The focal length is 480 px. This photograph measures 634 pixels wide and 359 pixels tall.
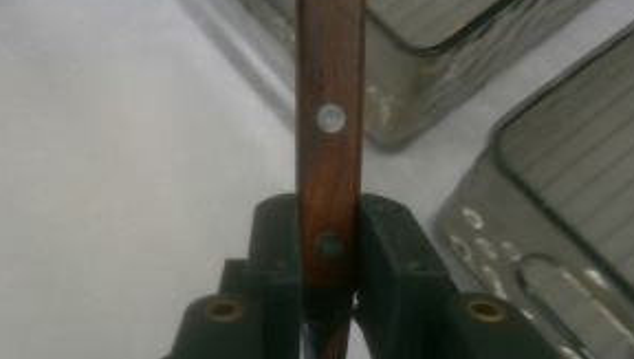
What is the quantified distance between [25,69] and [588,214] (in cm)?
27.2

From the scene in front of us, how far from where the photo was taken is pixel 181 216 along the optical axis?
8.15 inches

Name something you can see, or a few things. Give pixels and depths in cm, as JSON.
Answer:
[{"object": "fork handle", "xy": [331, 69], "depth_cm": 8.4}]

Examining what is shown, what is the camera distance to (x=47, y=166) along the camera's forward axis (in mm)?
215

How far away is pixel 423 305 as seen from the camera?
71 mm

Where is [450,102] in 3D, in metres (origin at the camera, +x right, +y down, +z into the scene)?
(0.055, -0.032, 0.206)

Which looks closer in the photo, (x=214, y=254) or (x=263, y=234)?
(x=263, y=234)

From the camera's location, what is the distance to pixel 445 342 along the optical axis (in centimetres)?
6.7

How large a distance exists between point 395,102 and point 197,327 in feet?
0.435

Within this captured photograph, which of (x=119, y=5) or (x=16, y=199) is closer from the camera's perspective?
(x=16, y=199)

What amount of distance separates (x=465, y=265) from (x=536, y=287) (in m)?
0.040

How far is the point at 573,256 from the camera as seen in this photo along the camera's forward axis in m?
0.129

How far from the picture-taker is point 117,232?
0.670 feet

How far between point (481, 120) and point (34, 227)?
20.7cm

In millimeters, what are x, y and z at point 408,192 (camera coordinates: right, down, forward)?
(39, 6, 211)

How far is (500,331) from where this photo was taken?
0.064 metres

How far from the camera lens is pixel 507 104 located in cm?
22.6

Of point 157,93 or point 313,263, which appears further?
point 157,93
